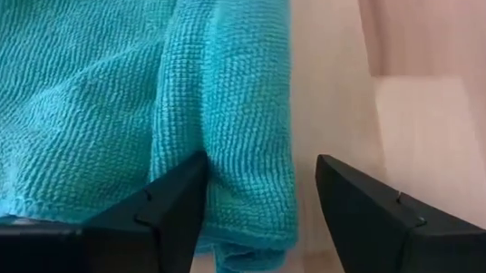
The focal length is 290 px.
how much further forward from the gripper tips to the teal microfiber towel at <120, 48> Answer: Around 19 millimeters
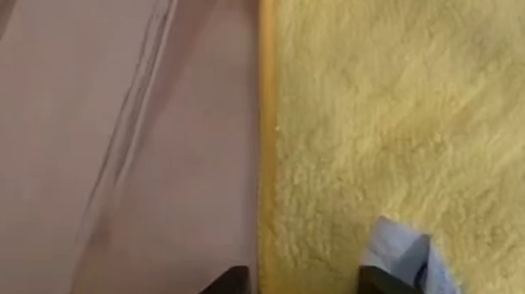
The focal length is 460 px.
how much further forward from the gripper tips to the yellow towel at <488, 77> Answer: Around 37 millimeters
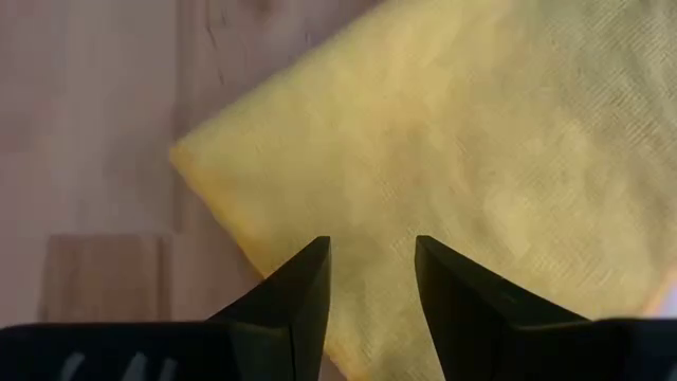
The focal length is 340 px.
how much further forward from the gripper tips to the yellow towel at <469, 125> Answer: Around 40 millimeters
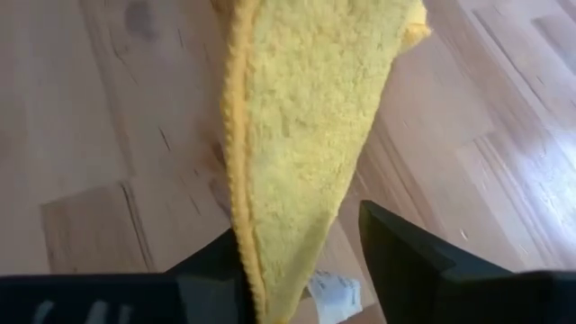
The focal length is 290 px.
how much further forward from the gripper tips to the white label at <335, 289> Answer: Around 15 millimeters
